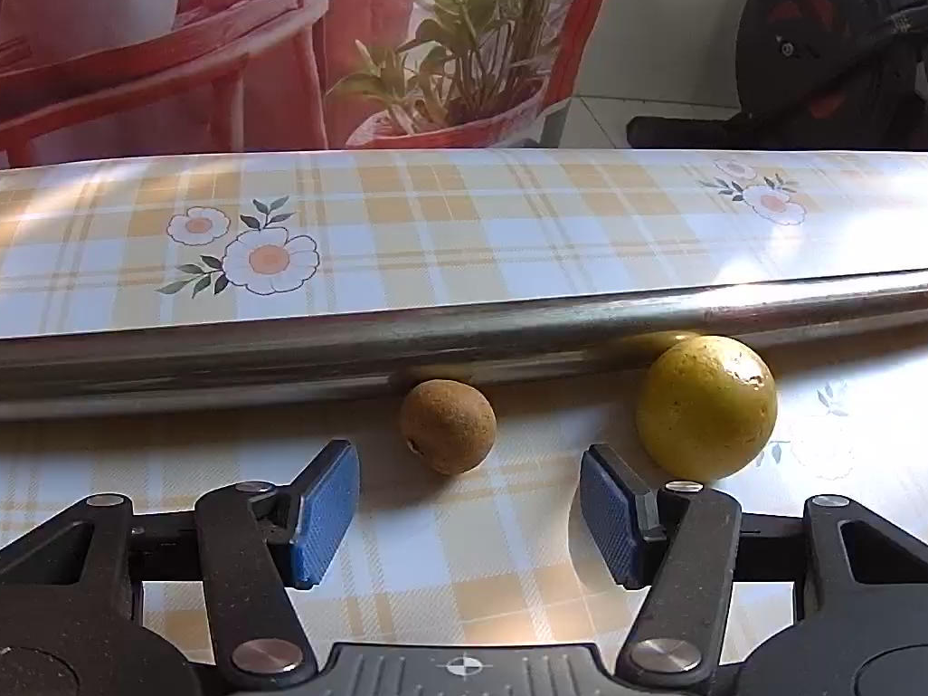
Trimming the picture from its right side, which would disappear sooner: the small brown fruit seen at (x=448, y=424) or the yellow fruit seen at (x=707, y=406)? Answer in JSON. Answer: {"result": "the yellow fruit"}
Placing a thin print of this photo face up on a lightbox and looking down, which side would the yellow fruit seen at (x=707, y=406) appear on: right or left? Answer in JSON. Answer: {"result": "right"}
